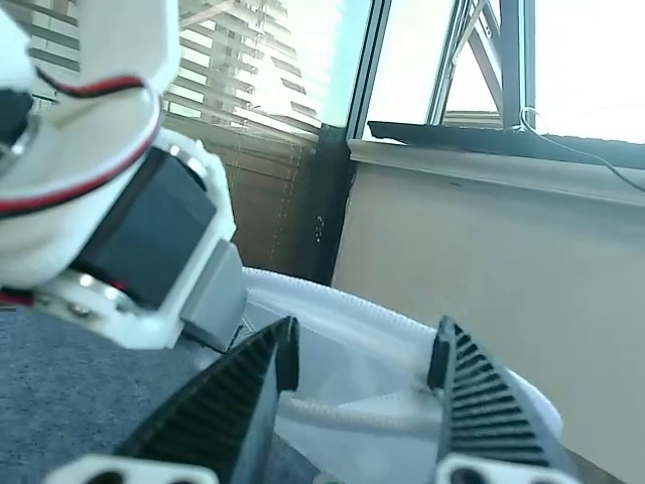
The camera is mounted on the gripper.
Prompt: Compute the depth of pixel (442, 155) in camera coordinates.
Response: Pixel (442, 155) is at a depth of 0.573 metres.

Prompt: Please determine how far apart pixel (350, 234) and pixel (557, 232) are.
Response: From pixel (350, 234) to pixel (557, 232) it is 0.351 metres.

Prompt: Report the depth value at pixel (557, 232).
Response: Along the camera's viewing axis, pixel (557, 232) is 0.478 metres out.

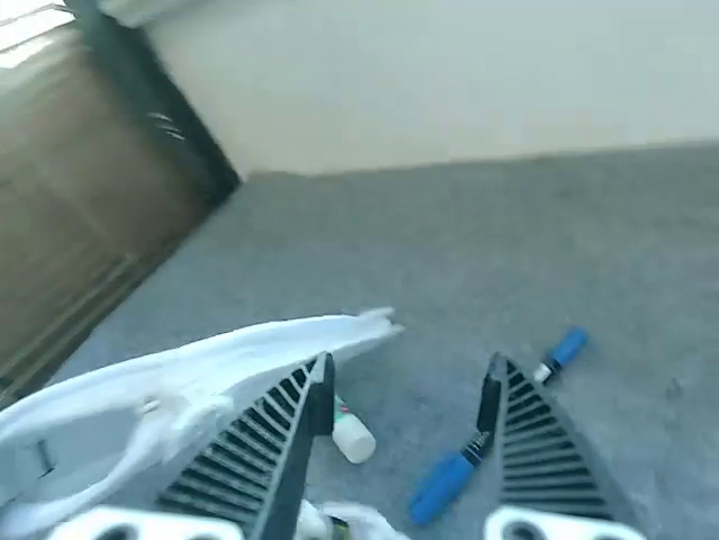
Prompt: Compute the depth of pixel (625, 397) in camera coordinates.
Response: Pixel (625, 397) is at a depth of 0.269 metres.

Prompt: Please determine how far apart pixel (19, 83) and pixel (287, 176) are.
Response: From pixel (19, 83) to pixel (287, 176) it is 0.333 metres.

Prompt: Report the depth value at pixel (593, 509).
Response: Along the camera's viewing axis, pixel (593, 509) is 0.081 metres out.

